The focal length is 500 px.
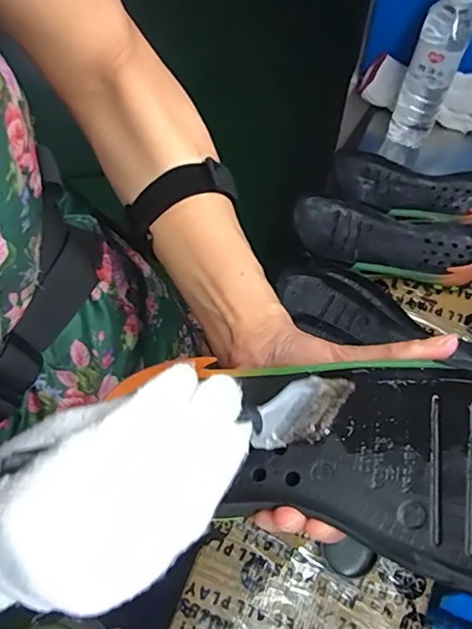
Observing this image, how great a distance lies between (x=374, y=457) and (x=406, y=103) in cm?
62.7

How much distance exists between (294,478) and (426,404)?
3.05 inches

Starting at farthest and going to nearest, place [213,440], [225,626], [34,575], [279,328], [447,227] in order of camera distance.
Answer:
[447,227], [225,626], [279,328], [213,440], [34,575]

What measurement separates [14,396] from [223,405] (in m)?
0.160

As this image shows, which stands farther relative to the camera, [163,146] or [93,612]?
[163,146]

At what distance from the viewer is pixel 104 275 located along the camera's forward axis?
14.80 inches

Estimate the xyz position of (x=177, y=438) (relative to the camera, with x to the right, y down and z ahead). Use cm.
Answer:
(-2.5, 5.5, 21.3)

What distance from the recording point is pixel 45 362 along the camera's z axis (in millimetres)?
330

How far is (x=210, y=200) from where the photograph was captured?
1.104 ft

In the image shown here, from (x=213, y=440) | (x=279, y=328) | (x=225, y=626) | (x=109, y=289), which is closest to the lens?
(x=213, y=440)

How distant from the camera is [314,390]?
0.816 feet

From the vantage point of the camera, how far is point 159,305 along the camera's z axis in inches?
21.77

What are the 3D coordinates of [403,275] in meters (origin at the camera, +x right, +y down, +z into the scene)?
(0.214, -0.047, 0.639)

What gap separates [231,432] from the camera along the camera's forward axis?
0.223m

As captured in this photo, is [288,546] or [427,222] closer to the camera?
[288,546]

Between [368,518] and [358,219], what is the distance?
51.5cm

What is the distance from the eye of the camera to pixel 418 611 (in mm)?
473

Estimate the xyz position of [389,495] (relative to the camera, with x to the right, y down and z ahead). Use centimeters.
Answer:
(7.6, 8.9, 23.3)

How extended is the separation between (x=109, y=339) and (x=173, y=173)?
0.124 meters

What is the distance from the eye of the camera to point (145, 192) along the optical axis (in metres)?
0.346

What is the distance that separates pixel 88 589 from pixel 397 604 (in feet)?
1.387

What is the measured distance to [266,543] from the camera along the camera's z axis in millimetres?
507

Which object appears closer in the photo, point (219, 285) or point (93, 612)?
point (93, 612)
